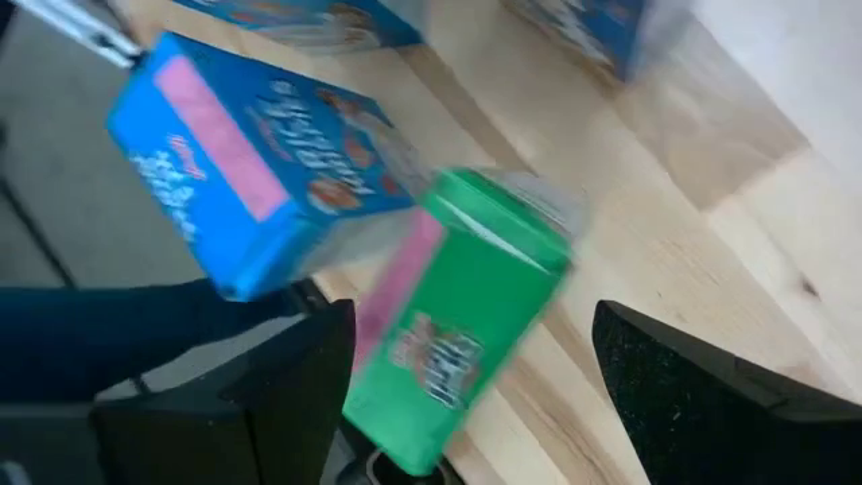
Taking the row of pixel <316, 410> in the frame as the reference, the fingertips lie above it.
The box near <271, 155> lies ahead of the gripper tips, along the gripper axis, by 3 cm.
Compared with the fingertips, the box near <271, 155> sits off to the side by 6 cm to the left.
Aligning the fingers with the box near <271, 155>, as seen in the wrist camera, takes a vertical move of 4 cm up.
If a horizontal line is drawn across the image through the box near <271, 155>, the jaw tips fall below it.
